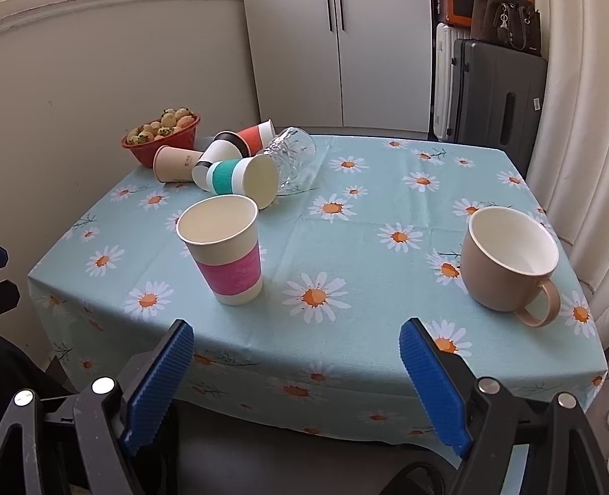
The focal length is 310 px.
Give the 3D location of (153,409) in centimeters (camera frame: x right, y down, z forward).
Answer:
(-4.4, 4.8, 7.4)

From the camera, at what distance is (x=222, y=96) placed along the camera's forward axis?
139.1 cm

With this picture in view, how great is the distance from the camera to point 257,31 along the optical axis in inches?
55.77

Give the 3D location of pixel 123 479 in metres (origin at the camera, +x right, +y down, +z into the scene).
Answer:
(-0.036, 0.047, 0.040)

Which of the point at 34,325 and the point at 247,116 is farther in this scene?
the point at 247,116

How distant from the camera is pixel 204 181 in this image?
0.470 metres

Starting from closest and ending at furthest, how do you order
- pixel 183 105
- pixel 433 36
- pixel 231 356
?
pixel 231 356
pixel 183 105
pixel 433 36

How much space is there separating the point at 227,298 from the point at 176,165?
12.22 inches

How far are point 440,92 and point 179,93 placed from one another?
1255mm

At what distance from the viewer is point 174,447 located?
52.3 cm

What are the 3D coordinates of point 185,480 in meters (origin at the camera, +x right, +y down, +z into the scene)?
(-0.241, 0.484, 0.470)

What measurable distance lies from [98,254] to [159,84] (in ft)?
2.848

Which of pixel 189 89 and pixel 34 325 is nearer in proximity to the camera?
pixel 34 325

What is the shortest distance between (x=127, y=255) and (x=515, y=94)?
1.339 m

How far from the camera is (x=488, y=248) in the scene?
0.290 metres

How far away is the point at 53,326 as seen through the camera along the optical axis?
0.385 m

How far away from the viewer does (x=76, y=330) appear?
0.375 m

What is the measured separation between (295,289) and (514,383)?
0.240 m

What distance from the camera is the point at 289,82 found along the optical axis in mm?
1598

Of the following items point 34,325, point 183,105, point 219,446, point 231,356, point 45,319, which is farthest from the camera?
point 183,105

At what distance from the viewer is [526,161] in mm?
1048

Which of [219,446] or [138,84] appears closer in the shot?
[219,446]

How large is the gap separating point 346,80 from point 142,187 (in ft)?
4.541
